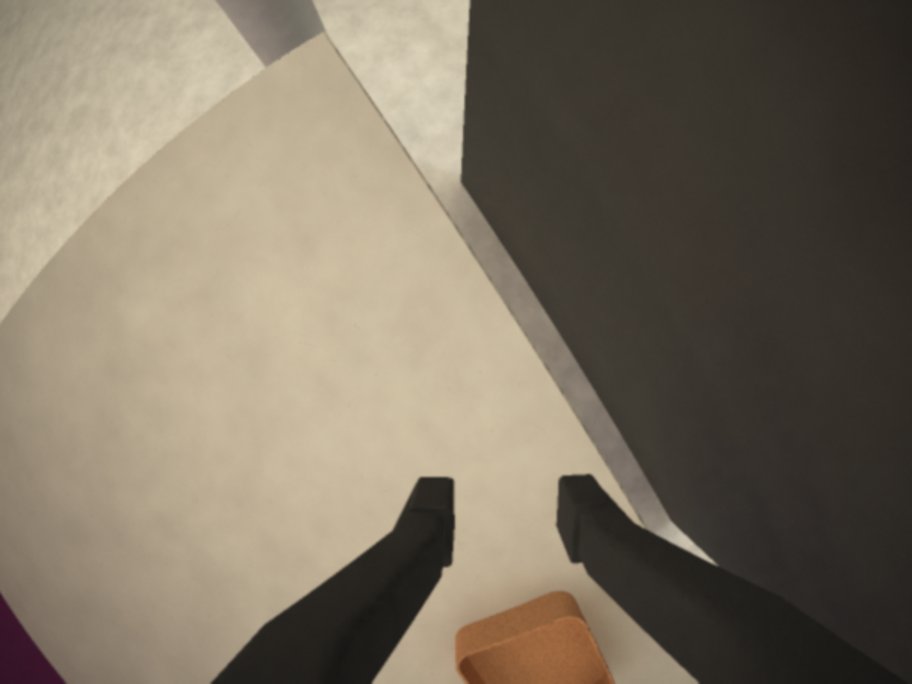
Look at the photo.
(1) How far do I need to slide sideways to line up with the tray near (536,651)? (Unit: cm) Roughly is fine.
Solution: Approximately 4 cm right.
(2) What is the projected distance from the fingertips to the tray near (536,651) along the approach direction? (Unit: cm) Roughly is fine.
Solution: 17 cm forward.
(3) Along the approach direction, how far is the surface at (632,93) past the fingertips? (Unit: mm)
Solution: The surface at (632,93) is 143 mm ahead.
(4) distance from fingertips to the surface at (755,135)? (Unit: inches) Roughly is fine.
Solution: The gap is 8 in.
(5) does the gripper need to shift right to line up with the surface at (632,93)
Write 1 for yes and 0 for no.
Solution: 1
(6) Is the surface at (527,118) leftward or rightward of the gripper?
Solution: The surface at (527,118)? right.
